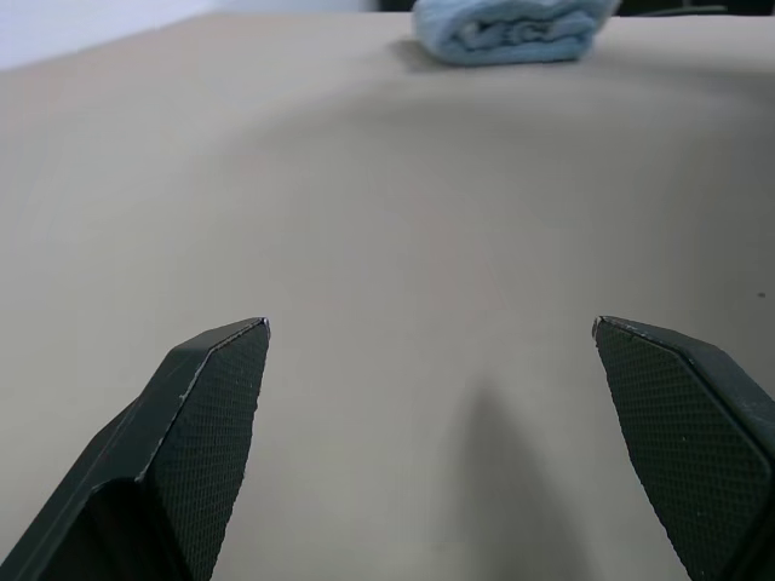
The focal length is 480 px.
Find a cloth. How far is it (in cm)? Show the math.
Location: (469, 33)
Edges: (415, 32), (596, 32)
Size in the image = 596 − 415 = 181 px
Real size ≈ 14.6 cm
Distance from the camera = focal length × real size ÷ size in the image = 480 × 14.6 ÷ 181 = 38.7 cm
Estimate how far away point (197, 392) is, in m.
0.068
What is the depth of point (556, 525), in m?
0.113
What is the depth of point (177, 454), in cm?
6.2
